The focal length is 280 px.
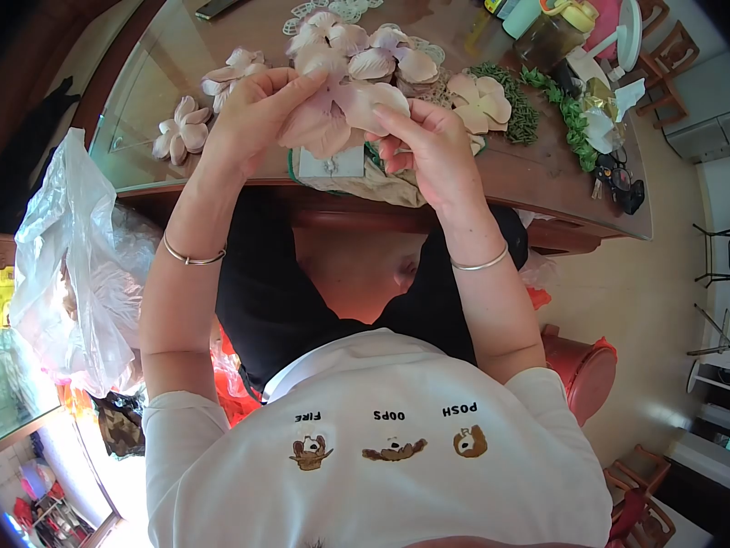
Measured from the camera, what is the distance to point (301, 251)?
0.825 metres

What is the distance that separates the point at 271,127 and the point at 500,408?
28.9 centimetres

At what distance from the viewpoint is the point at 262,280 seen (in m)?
0.378

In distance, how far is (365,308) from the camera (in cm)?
76.4

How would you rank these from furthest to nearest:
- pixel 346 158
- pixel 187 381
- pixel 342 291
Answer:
pixel 342 291 > pixel 346 158 > pixel 187 381

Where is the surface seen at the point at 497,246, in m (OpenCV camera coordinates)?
(0.123, -0.026, 0.241)

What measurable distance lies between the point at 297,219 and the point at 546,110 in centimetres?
59.1

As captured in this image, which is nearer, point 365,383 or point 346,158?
point 365,383

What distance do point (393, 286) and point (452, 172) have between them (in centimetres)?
61.7

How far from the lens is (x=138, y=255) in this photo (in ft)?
0.971

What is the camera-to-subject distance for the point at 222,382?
0.621 metres

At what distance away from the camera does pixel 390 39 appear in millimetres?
274

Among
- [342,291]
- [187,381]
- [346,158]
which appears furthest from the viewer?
[342,291]

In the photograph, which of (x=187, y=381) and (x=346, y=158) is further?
(x=346, y=158)

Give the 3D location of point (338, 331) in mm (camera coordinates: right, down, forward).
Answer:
(-47, 101, 489)

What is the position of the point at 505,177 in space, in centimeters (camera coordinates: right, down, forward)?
(20.3, -14.1, 35.3)

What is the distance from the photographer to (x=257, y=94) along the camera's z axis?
0.603 feet

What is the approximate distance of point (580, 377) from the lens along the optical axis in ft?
1.852

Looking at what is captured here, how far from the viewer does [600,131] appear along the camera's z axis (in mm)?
327

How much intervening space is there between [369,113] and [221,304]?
0.329 m

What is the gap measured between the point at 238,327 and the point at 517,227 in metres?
0.450

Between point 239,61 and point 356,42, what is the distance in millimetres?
164

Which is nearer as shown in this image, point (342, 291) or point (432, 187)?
point (432, 187)
